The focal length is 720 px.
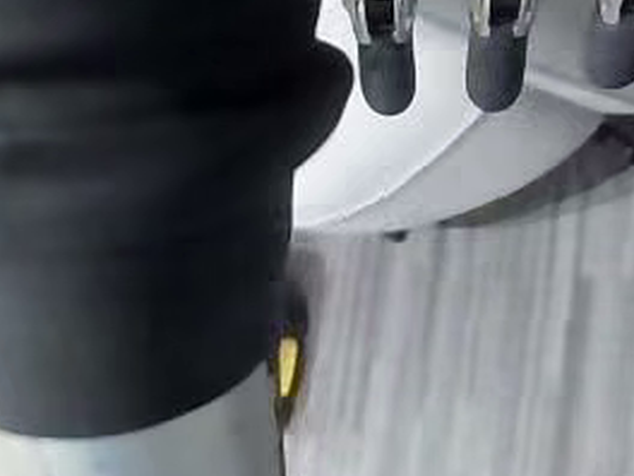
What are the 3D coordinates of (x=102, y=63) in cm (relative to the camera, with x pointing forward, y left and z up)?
(4.7, 1.3, 1.1)

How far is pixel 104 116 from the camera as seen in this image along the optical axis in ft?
0.159

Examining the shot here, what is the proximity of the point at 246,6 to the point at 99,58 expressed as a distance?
0.010 m

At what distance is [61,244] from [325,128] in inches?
0.95

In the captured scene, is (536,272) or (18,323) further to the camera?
(536,272)

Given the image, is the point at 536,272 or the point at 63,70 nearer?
the point at 63,70

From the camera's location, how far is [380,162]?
69.1 cm

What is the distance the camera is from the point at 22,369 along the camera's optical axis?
0.183 ft

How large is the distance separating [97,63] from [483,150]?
65.4cm

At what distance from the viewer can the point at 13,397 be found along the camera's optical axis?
57 mm

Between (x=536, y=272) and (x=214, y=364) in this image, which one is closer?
(x=214, y=364)

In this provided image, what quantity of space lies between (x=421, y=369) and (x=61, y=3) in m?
1.166

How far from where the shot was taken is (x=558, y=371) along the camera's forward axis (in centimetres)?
89.3

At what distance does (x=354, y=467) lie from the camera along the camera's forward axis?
131.6 centimetres

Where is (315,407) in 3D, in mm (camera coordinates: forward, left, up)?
(1500, -3, -345)

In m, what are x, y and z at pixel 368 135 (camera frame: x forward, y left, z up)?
(0.671, -0.050, 0.096)

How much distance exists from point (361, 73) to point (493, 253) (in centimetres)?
94.2

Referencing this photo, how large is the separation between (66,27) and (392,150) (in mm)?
636

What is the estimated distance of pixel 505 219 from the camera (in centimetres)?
104.2

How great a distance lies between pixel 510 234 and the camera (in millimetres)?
1025

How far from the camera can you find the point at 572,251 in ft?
2.973
